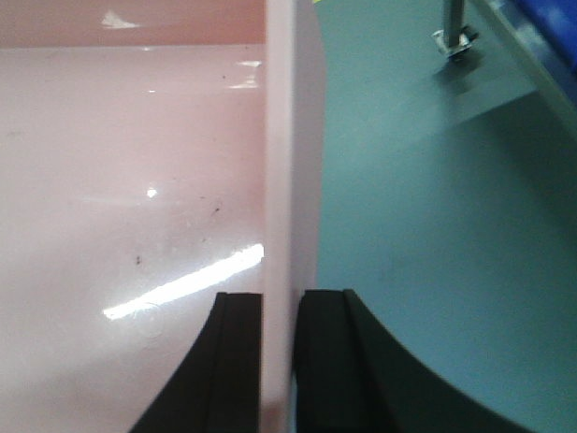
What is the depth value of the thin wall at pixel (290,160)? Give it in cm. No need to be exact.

11 centimeters

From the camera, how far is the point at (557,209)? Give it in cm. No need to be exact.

112 centimeters

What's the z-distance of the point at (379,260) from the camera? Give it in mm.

1190 millimeters

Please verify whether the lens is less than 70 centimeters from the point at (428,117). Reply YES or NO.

NO

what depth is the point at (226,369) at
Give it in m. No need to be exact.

0.08 meters

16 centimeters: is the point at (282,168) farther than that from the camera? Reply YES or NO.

NO

